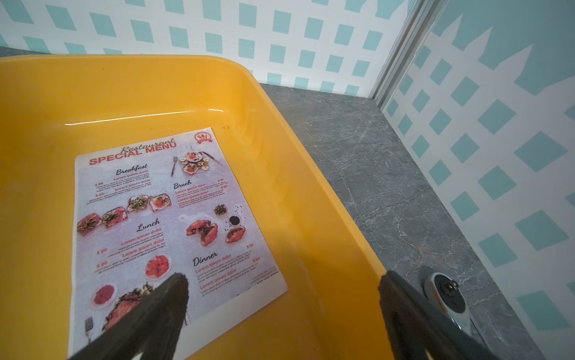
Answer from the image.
Operator: If the menu were pushed sideways toward the image's nearest edge, would it go left or right?
Robot: Left
Operator: In a list sorted by decreasing x-coordinate, would an object exactly at the image centre come after or before the menu?
Robot: Before
